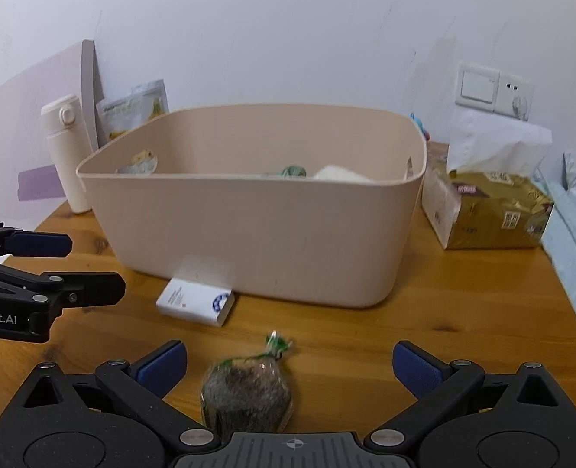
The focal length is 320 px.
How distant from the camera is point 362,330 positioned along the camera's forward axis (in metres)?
0.236

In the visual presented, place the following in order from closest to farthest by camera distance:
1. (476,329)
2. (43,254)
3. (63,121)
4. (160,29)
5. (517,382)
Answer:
(517,382) < (43,254) < (476,329) < (63,121) < (160,29)

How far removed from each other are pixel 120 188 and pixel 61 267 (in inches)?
7.91

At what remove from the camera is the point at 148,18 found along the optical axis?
53.5cm

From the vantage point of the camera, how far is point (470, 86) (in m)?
0.509

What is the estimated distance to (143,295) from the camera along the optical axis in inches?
10.99

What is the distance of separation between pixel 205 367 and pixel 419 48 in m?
0.610

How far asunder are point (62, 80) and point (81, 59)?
0.077m

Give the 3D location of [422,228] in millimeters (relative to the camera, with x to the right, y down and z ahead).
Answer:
(151, -8, 342)

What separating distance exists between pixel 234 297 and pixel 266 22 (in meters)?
0.526

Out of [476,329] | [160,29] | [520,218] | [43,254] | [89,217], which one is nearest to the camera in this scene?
[43,254]

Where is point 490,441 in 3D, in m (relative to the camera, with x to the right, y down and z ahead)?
(0.040, 0.040, 0.045)

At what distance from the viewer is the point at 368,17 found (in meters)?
0.485

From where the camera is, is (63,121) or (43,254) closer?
(43,254)

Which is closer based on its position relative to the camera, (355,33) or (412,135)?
(412,135)

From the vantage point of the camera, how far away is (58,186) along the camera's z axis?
69.3 centimetres

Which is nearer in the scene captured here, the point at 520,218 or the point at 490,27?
the point at 520,218

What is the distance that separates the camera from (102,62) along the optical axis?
0.602 m

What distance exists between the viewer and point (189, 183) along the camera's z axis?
19.7cm

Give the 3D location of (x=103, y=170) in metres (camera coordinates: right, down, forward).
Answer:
(-0.186, -0.068, 0.287)

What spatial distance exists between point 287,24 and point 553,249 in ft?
1.864

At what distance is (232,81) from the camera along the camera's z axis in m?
0.605

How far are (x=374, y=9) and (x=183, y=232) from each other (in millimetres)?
534
